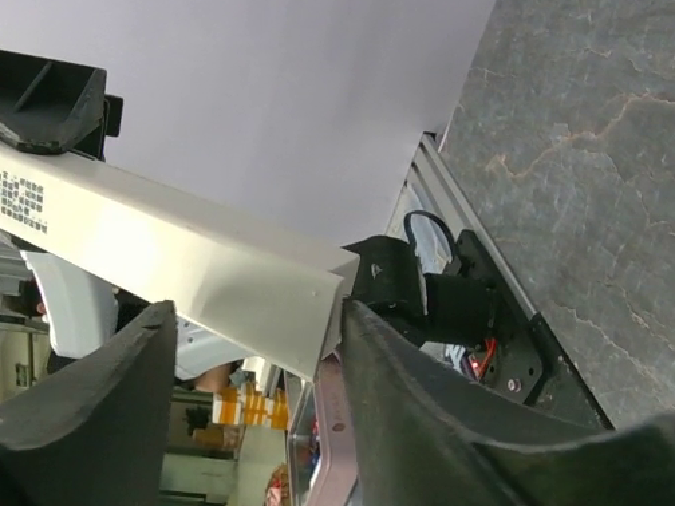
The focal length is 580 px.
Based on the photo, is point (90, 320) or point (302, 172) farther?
point (302, 172)

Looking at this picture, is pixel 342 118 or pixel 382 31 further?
pixel 342 118

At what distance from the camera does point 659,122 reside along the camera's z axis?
1.306ft

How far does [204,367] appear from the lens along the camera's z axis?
0.557 m

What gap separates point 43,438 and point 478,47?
684 millimetres

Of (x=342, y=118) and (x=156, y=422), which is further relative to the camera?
(x=342, y=118)

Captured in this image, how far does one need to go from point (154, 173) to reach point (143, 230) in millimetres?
643

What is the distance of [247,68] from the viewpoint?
2.300 ft

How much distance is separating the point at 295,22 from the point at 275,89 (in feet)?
0.277

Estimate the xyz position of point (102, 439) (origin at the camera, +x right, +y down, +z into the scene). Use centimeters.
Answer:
(-3.2, 2.6, 7.7)

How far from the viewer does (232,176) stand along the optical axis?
782mm

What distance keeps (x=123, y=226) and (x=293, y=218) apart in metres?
0.675

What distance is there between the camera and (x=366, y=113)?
757mm

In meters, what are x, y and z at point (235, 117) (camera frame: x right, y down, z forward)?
(-0.133, -0.175, 0.733)

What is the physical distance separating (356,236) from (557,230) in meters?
0.410

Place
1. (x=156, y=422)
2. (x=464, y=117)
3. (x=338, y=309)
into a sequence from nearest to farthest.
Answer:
(x=156, y=422) → (x=338, y=309) → (x=464, y=117)

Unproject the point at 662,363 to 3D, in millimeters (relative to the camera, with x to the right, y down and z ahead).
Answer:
(190, 65, 370)

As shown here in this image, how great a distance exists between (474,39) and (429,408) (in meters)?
0.715

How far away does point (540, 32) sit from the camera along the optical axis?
54.9 cm

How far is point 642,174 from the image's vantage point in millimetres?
406

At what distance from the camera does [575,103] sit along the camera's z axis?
485mm

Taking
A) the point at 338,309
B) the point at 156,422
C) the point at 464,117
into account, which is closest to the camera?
the point at 156,422

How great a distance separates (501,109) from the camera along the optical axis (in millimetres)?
596
